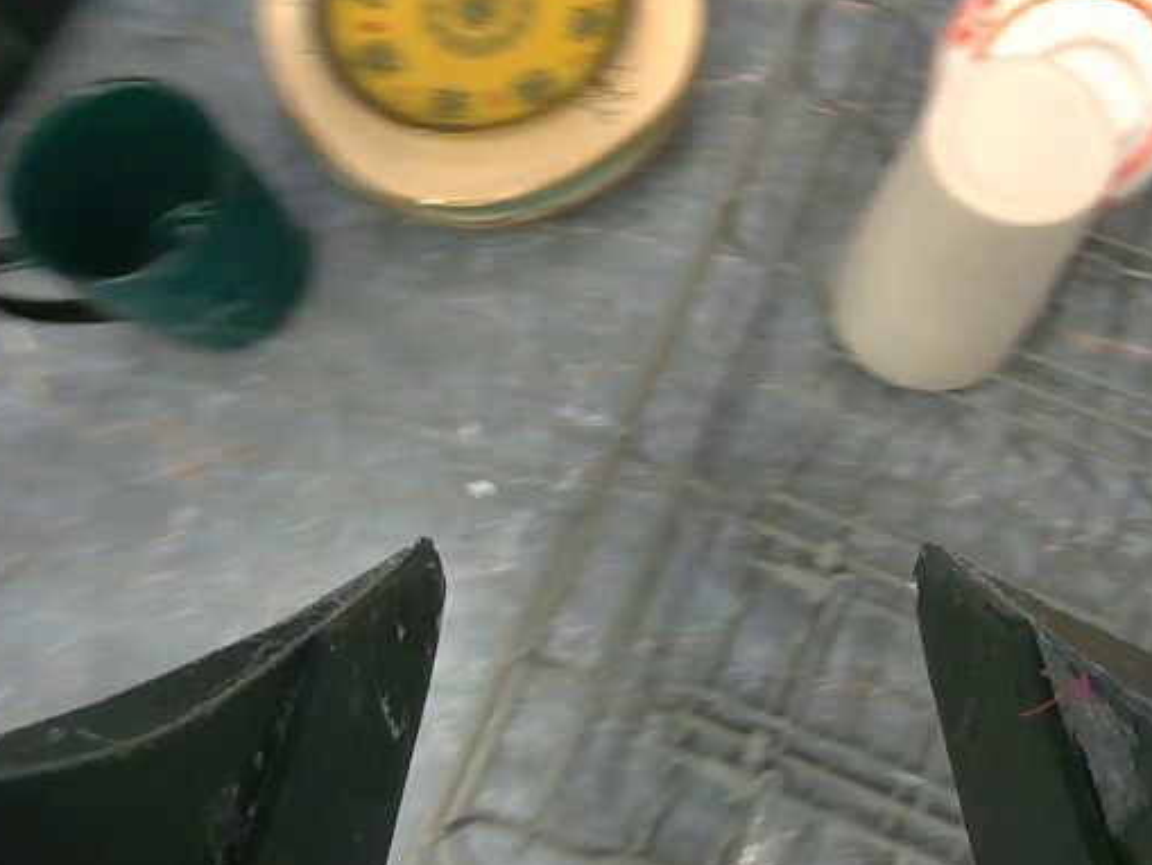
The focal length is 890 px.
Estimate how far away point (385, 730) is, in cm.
12.2
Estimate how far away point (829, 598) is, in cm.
37.0
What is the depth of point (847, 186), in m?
0.421
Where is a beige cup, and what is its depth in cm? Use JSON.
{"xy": [972, 227], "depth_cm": 27.8}
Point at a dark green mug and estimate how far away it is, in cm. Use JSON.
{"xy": [136, 204], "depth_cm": 39.2}
